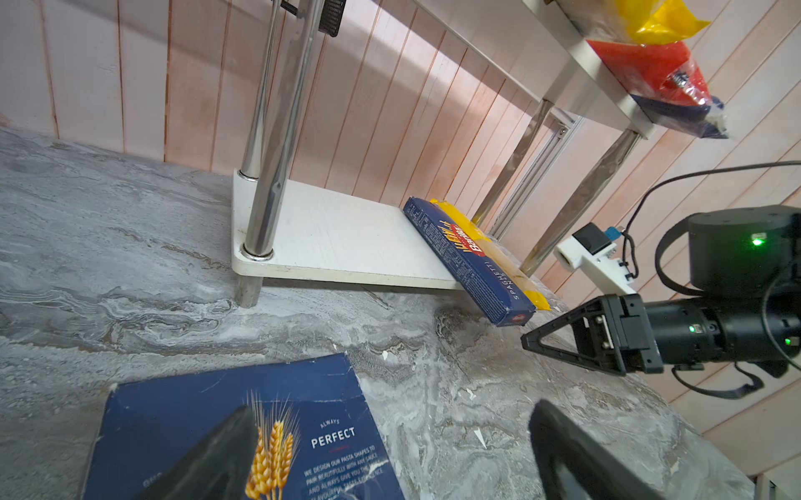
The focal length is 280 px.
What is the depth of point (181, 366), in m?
0.225
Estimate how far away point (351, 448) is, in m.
0.167
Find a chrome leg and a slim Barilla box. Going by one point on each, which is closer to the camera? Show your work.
Chrome leg: at (615, 155), depth ≈ 40.5 cm
Slim Barilla box: at (507, 308), depth ≈ 34.0 cm
Depths: 34.0 < 40.5
Closer: slim Barilla box
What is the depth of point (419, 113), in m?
0.598
